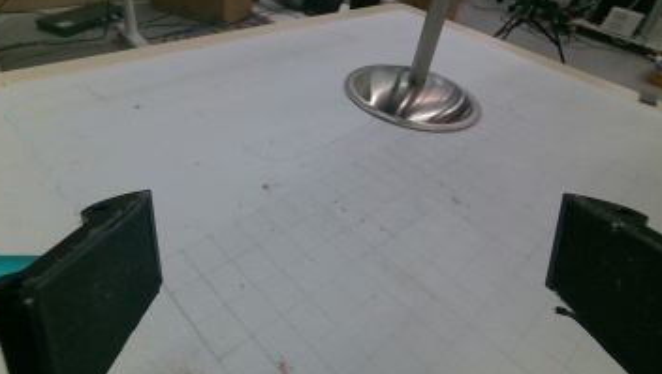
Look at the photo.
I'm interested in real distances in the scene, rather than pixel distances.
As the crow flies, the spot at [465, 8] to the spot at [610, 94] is 3054 mm.
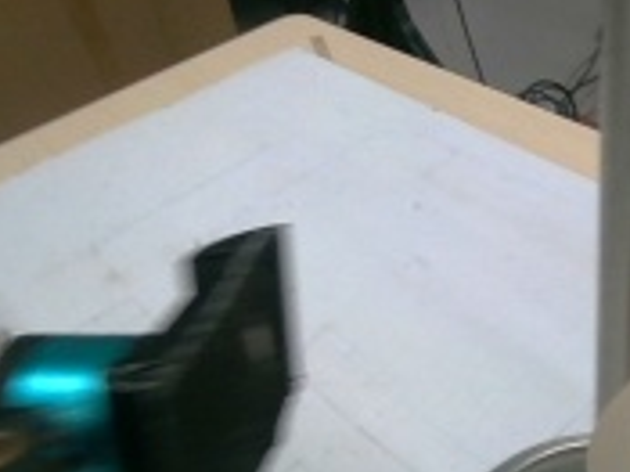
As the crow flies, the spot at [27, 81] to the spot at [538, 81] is 1216 mm.
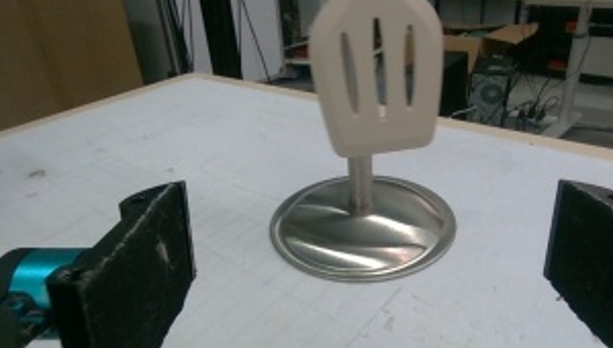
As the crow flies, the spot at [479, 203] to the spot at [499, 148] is 117 mm.
